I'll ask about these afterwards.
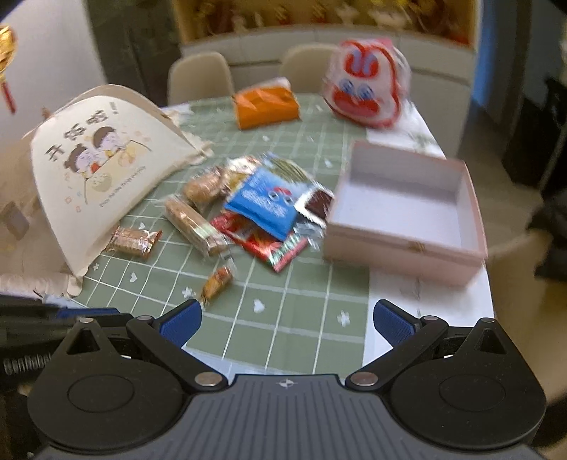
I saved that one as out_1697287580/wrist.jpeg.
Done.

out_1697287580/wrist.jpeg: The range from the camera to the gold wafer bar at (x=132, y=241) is 36.2 centimetres.
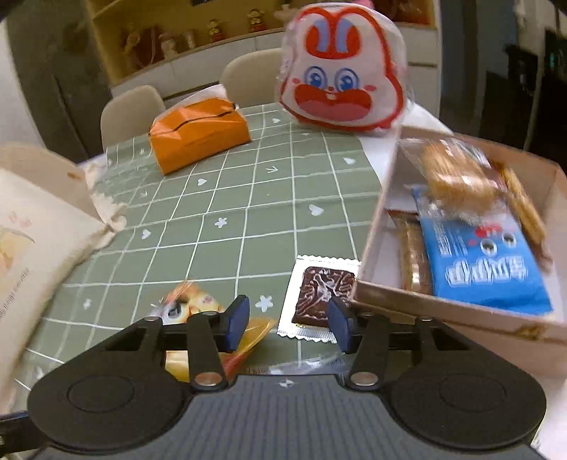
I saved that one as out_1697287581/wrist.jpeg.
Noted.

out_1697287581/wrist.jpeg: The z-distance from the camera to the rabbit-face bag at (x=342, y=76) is 31.3 centimetres.
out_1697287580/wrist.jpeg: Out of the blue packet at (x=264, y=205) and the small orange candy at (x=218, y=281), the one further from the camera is the blue packet.
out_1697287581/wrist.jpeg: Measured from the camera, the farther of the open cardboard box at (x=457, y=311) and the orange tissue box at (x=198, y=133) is the orange tissue box.
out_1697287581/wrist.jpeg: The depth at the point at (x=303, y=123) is 40.3 centimetres.
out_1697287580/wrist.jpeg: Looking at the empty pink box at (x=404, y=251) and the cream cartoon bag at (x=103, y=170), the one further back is the cream cartoon bag.
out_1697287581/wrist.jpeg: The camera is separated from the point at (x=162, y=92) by 105.9 centimetres.
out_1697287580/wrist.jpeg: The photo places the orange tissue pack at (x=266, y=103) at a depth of 56.3 centimetres.
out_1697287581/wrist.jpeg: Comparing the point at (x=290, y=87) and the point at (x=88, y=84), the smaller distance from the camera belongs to the point at (x=290, y=87).
